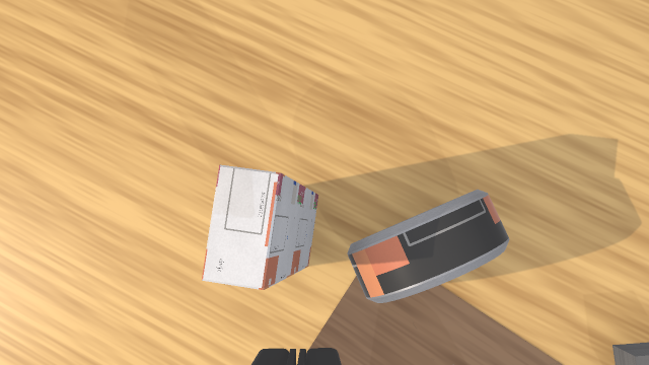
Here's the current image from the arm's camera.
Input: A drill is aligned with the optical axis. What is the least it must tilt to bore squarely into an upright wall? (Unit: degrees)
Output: 82 deg
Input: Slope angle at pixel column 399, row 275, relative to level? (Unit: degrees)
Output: 30 deg
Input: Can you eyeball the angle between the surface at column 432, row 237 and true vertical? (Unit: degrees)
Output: 89 deg
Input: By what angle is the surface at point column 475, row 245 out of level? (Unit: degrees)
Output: 27 deg
